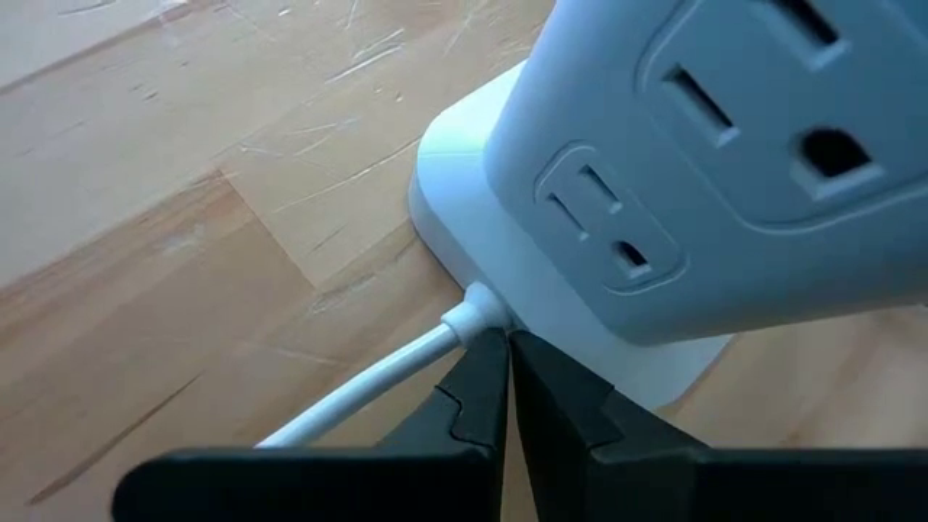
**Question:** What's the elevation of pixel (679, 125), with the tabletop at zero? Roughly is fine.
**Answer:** 7 centimetres

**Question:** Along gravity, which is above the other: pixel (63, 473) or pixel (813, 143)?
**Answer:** Pixel (813, 143)

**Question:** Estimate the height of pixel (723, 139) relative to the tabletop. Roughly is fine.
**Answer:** 7 centimetres

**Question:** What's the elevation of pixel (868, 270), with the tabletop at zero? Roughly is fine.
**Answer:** 8 centimetres

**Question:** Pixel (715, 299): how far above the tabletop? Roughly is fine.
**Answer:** 5 centimetres

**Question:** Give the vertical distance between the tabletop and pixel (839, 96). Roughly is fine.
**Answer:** 9 centimetres

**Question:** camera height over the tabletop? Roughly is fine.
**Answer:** 12 centimetres

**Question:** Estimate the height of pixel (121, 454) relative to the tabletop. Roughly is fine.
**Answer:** 0 centimetres

